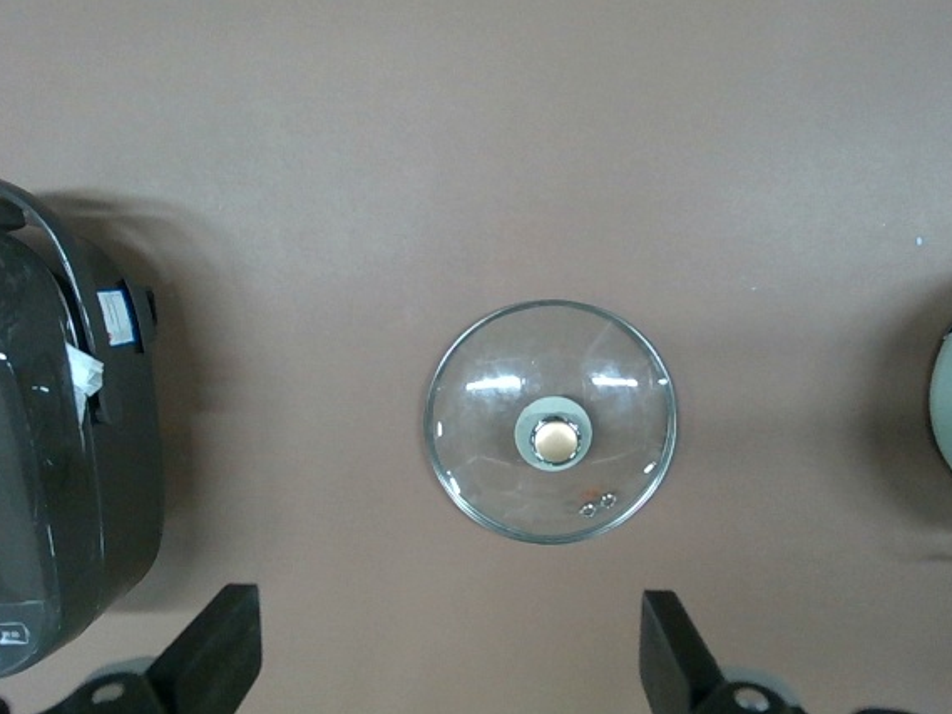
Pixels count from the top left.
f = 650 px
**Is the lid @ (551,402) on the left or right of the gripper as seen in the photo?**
I'd say right.

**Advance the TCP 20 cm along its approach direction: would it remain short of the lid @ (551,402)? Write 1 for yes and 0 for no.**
1

